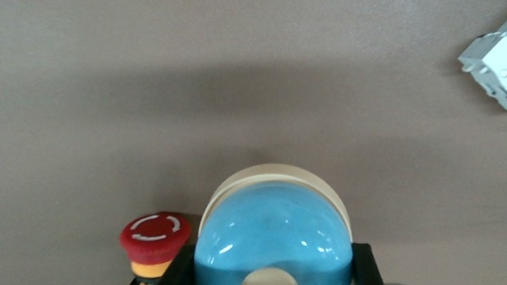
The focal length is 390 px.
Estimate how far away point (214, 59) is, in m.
0.222
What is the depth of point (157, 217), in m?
0.235
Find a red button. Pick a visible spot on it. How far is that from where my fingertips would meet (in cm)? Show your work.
Where the fingertips would meet: pixel (274, 261), depth ≈ 16.4 cm
Red button: pixel (152, 239), depth ≈ 21.4 cm
Ahead = object depth - fingertip depth = 21.4 - 16.4 = 5.0 cm
Right of the fingertips ≈ -7.1 cm
Down from the fingertips ≈ 0.6 cm
Distance = √(ahead² + right² + down²) = √(5.0² + (-7.1)² + 0.6²) = 8.7 cm
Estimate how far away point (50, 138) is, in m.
0.236
